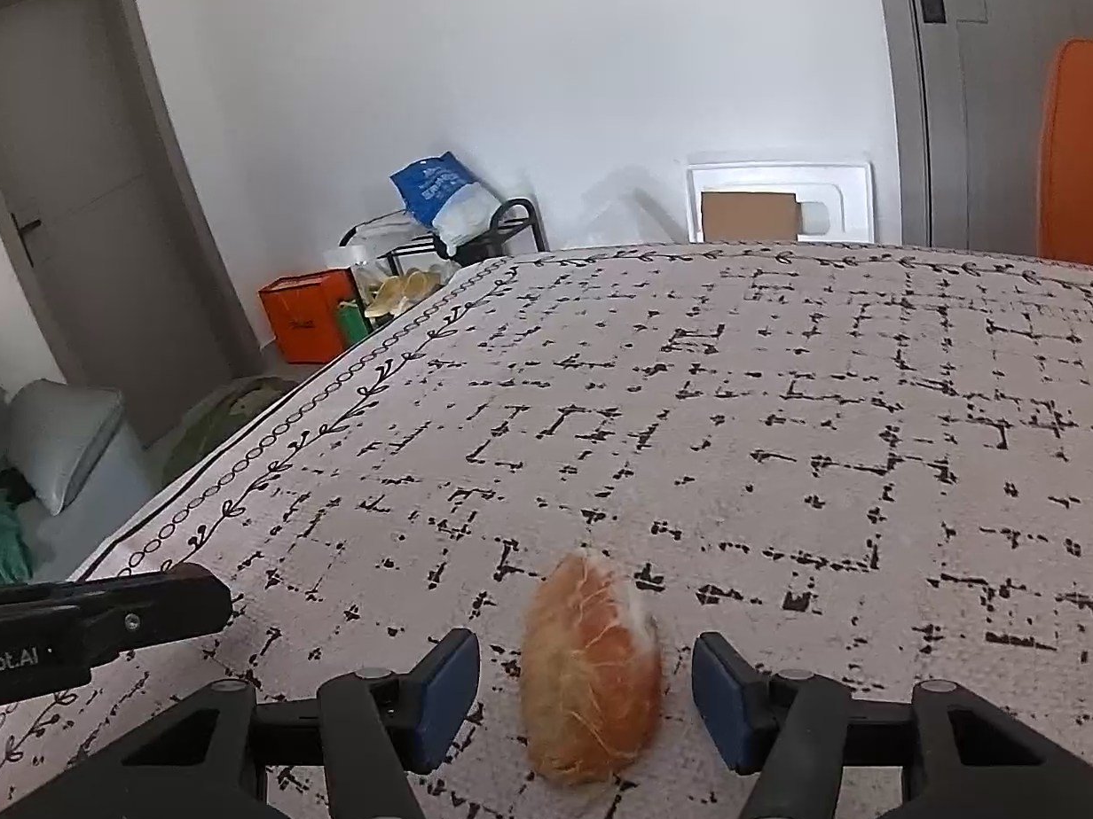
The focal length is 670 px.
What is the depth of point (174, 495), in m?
0.313
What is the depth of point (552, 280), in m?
0.428
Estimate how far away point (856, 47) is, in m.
1.151
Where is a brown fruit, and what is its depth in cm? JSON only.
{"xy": [590, 674], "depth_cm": 14.3}
